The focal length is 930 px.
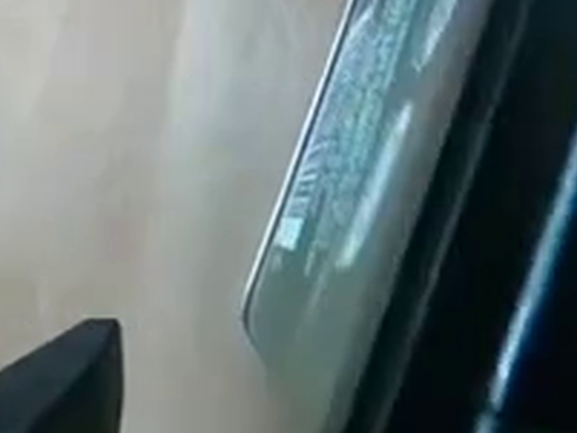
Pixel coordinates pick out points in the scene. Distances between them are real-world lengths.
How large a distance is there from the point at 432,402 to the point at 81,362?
0.154 feet

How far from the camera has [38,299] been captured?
0.414 feet

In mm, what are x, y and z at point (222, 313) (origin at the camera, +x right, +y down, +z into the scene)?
(-9, 13, 129)

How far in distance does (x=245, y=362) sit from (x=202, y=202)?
0.075 ft

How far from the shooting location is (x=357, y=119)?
0.089 m

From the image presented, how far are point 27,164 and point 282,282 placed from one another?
1.63 inches

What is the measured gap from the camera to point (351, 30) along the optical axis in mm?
125

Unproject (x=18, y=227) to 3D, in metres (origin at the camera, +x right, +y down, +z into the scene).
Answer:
(-0.037, 0.002, 0.126)

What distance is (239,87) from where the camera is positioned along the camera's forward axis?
0.423 feet

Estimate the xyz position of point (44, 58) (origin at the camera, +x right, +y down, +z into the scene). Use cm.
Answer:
(-3.4, -2.2, 12.6)

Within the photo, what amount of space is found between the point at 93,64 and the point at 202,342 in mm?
41

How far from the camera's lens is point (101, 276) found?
12.7 centimetres

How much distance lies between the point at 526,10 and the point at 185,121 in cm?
8.4

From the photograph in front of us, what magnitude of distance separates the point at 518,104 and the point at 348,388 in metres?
0.018

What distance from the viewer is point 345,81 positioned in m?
0.110

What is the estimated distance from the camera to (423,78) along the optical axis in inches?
2.43

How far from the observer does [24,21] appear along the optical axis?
0.126 meters

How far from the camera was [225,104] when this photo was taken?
0.422 feet
